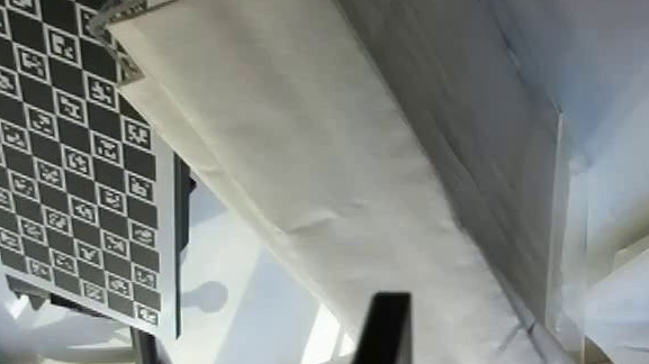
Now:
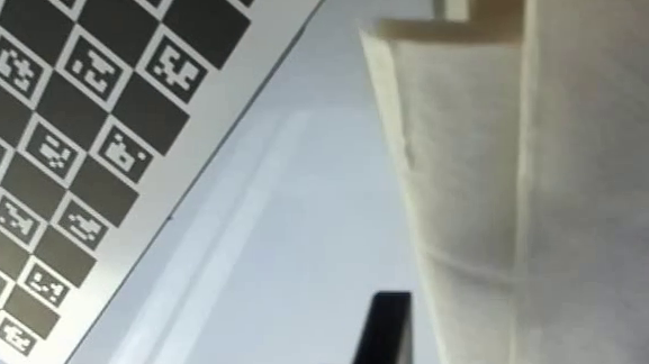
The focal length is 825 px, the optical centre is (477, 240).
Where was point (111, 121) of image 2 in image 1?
[126, 172]
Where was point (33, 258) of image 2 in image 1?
[132, 264]
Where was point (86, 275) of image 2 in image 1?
[158, 264]
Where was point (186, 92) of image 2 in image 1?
[148, 145]
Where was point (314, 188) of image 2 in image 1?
hidden
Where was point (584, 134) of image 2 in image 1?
[199, 105]
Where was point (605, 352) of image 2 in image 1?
[277, 192]
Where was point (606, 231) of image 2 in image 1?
[237, 140]
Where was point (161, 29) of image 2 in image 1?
[123, 118]
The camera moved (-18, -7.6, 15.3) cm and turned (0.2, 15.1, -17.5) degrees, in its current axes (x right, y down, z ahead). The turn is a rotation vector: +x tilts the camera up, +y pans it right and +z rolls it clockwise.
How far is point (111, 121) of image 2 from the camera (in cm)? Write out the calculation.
In image 1: (126, 172)
Lens distortion: small
With the camera's turn undone = (126, 172) rotated by (-0.2, -15.1, 17.5) degrees = (-121, 8)
Shift in x = -121 - 111 = -232 px
Pixels from centre = -121 - 477 = -598 px
Depth = (focal length · move right - pixels from centre · move ahead) / shift = (825 · (-18) - (-598) · 15.3) / (-232) = (-14850 - (-9149.4)) / (-232) = -5700.6 / (-232) = 24.6 cm
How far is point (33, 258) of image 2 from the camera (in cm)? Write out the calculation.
In image 1: (132, 264)
Lens distortion: small
With the camera's turn undone = (132, 264) rotated by (-0.2, -15.1, 17.5) degrees = (-149, 112)
Shift in x = -149 - 33 = -182 px
Pixels from centre = -149 - 477 = -626 px
Depth = (focal length · move right - pixels from centre · move ahead) / shift = (825 · (-18) - (-626) · 15.3) / (-182) = (-14850 - (-9577.8)) / (-182) = -5272.2 / (-182) = 29.0 cm
